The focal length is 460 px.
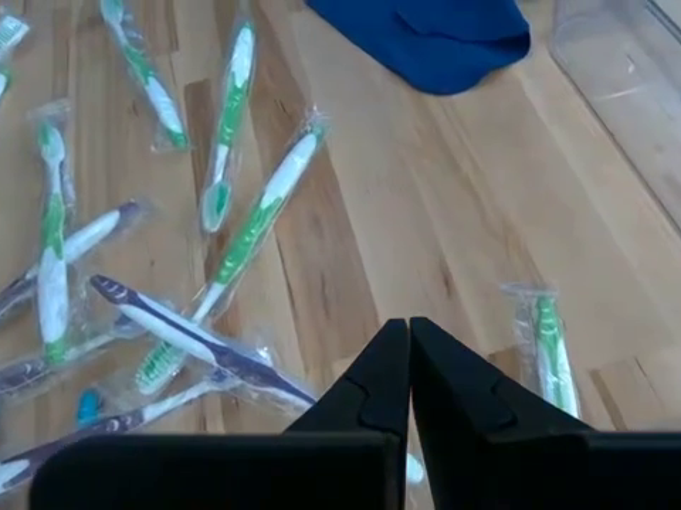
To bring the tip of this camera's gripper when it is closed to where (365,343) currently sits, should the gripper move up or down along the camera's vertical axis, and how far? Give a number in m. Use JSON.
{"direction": "down", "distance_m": 0.026}

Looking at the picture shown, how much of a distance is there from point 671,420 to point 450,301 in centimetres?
10.9

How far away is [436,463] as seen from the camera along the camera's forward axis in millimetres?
78

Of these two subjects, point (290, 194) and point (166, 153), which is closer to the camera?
point (290, 194)

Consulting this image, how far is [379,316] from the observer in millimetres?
234

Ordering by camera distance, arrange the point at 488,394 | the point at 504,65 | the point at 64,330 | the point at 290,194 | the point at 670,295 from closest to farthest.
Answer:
the point at 488,394 < the point at 670,295 < the point at 64,330 < the point at 290,194 < the point at 504,65

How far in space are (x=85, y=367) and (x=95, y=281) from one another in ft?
0.153

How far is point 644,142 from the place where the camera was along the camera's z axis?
258mm

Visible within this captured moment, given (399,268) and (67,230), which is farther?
(67,230)

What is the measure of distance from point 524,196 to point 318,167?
12.3cm

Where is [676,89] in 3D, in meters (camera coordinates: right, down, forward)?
(0.210, -0.103, 0.271)

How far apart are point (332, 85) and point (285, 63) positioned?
0.044 metres

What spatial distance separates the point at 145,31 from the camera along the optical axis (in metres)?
0.374

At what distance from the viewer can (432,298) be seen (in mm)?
234

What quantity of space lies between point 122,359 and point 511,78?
0.286m

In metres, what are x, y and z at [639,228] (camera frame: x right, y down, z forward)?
(0.159, -0.014, 0.234)

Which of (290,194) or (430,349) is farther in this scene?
(290,194)

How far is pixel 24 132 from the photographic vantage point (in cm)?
33.7

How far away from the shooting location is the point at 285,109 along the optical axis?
31.2 cm

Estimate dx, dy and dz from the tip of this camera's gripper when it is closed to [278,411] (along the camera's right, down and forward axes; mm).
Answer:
(-47, 55, 111)

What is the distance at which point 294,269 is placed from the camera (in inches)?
9.99

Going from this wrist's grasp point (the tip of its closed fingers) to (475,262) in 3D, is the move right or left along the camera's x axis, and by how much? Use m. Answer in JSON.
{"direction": "right", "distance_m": 0.054}

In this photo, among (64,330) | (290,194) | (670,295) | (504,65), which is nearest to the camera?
(670,295)

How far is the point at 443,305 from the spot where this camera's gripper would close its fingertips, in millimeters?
128

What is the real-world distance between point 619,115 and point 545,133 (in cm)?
4.7

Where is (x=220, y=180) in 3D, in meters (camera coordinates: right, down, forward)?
(-0.072, -0.045, 0.286)

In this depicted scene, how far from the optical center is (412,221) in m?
0.257
